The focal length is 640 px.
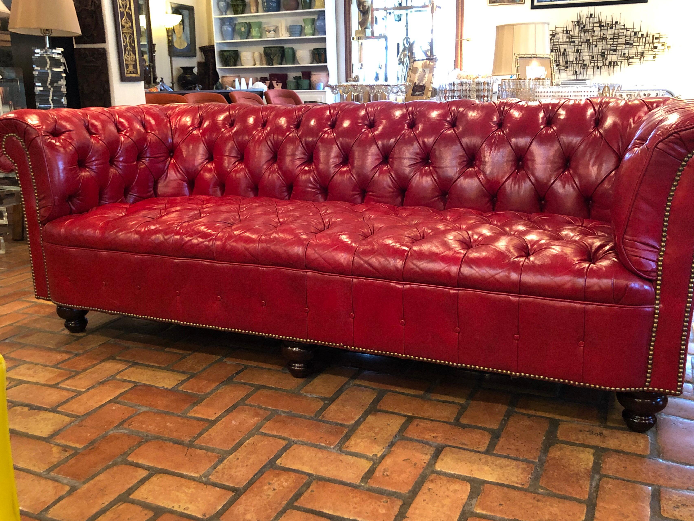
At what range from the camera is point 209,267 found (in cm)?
233

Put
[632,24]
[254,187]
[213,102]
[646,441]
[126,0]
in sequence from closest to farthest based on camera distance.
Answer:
[646,441] < [254,187] < [213,102] < [126,0] < [632,24]

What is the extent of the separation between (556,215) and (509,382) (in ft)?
2.16

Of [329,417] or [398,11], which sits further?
[398,11]

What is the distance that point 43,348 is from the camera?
2.62 m

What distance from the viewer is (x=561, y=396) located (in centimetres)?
214

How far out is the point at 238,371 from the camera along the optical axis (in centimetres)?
238

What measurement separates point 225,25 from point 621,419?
9.38 m

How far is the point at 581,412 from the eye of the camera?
6.65 feet

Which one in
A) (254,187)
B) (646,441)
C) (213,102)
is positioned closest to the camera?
(646,441)

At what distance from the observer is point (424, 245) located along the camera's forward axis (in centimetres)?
203

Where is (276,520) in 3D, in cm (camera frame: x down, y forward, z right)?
(62, 153, -17)

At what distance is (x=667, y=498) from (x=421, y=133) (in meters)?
1.65

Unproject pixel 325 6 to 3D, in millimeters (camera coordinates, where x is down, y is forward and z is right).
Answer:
(-3632, 9273, -309)

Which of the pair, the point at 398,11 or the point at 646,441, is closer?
the point at 646,441

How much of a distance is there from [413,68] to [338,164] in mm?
1292

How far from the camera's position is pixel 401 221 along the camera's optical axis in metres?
2.36

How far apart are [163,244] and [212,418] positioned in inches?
28.2

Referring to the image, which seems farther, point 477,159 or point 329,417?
point 477,159

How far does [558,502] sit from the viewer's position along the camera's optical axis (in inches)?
61.8

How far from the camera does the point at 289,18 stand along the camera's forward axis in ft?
32.2

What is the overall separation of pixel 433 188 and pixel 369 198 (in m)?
0.29

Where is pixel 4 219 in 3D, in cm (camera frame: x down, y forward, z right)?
(-27, 427, -226)
